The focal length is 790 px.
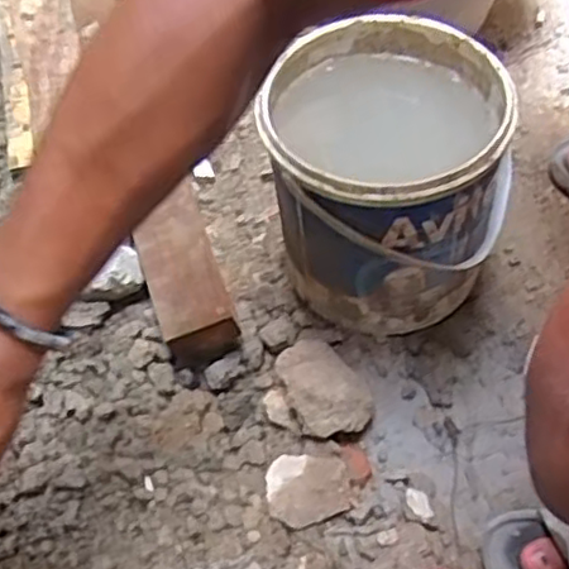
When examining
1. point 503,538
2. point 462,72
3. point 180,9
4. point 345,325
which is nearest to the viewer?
point 180,9

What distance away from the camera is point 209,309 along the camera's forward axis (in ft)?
2.089

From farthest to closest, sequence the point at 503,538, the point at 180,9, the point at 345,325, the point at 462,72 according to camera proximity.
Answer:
the point at 345,325 → the point at 462,72 → the point at 503,538 → the point at 180,9

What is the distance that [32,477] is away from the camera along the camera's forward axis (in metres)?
0.614

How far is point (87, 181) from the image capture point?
377 mm

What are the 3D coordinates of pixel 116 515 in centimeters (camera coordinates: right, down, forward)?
(-12.5, 17.3, 59.6)

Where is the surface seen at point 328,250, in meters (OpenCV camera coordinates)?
(0.035, -0.027, 0.632)

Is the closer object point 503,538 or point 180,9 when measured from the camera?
point 180,9

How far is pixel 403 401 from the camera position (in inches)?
25.52

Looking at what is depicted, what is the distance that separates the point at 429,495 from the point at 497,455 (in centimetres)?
6.9

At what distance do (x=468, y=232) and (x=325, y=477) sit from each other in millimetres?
214

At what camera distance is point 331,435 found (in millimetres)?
600

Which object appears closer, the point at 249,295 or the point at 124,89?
the point at 124,89

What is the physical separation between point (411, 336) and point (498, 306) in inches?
3.35

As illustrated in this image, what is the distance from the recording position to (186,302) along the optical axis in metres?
0.639

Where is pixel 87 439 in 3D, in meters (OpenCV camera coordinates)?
(-0.154, 0.122, 0.627)

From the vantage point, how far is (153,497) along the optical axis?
600 millimetres

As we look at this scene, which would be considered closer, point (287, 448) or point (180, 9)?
point (180, 9)

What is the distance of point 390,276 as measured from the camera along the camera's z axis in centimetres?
59.8

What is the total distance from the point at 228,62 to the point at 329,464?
33.7 centimetres

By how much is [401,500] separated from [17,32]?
61.4 centimetres

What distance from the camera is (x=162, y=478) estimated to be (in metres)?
0.609
